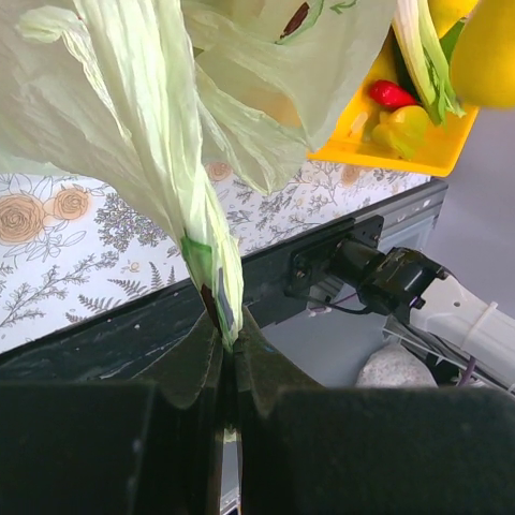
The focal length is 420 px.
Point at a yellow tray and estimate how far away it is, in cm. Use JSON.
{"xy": [438, 156], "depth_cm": 58.5}
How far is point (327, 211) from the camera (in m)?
0.556
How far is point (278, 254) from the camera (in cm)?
52.8
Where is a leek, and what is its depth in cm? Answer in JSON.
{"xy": [426, 61], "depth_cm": 46.8}
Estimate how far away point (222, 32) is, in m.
0.258
